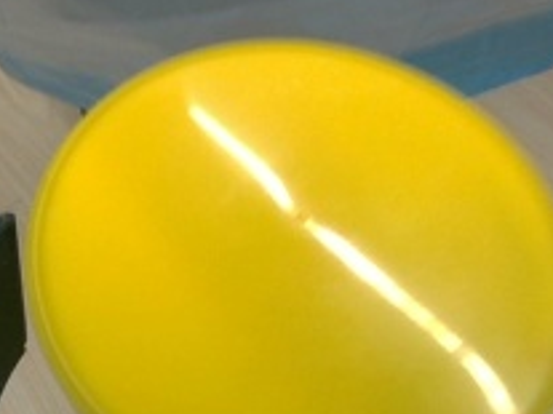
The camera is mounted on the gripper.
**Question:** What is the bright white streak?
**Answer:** It is a reflection of light on a shiny surface.

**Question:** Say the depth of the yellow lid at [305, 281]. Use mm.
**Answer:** 73

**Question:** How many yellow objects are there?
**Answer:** There is one yellow object.

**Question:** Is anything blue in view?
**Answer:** Yes, near the top.

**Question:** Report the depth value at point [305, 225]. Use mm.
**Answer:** 78

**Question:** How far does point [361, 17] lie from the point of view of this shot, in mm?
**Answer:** 150

